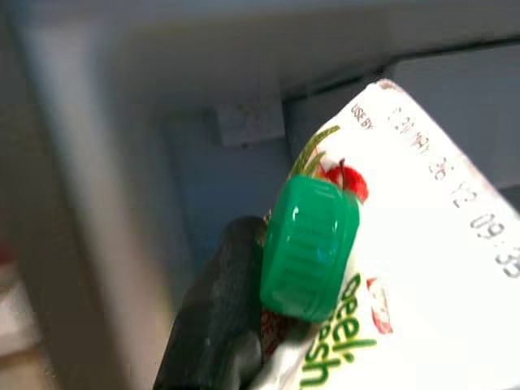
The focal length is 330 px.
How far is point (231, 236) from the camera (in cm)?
7.1
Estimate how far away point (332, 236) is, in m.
0.062
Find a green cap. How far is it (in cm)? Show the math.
Location: (314, 218)
Endpoints: (288, 315), (325, 182)
Apparent size = √((325 - 288)² + (315 - 182)²) = 138 px
True size ≈ 2.7 cm
Distance = focal length · true size / apparent size = 330 · 2.7 / 138 = 6.5 cm
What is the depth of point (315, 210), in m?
0.063
